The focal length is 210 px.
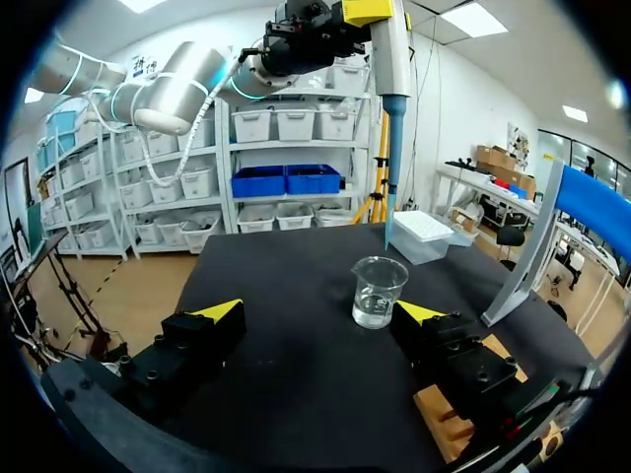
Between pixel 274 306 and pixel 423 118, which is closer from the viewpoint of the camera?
pixel 274 306

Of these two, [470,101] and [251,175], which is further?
[470,101]

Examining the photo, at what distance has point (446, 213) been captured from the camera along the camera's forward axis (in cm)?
227.4

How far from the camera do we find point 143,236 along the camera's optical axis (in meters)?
1.541

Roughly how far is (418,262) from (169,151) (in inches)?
73.80

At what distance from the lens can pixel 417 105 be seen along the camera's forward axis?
1.942 meters

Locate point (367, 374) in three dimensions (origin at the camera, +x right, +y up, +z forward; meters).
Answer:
(0.054, -0.165, 0.191)

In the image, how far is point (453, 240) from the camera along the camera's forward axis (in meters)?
0.396

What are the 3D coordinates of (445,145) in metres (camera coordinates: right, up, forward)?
(1.707, 1.159, 2.291)

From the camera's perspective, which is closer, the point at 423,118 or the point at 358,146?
the point at 358,146

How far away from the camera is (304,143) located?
1450mm

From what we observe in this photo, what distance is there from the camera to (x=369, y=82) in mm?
1377

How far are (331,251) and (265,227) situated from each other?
1332 mm

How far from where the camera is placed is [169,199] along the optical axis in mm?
1445

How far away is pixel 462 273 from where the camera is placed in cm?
35.2

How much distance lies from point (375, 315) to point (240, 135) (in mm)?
1497

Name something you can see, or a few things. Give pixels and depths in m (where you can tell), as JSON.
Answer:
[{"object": "wooden block", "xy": [455, 424]}, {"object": "beaker", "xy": [378, 290]}, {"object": "pipette", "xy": [390, 59], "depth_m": 0.115}]

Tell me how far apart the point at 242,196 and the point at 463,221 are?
6.838 feet
